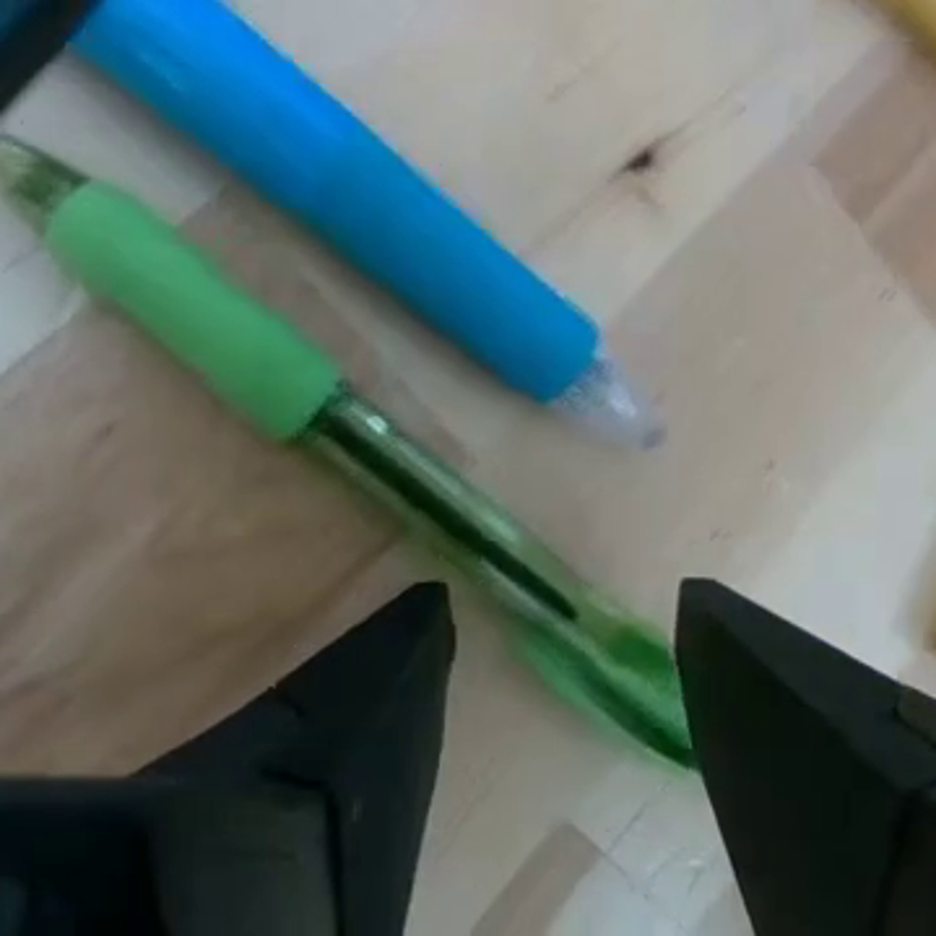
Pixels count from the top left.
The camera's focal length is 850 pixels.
### How long is the green rubber grip at (276,378), measured along its longest visible side?
1.3 inches

### distance from camera to the green rubber grip at (276,378)?
3.5 inches

### The blue pen at (178,50) from the green rubber grip at (276,378), distance?
1.3 inches

### Give me the depth of the green pen at (594,648).
3.9 inches

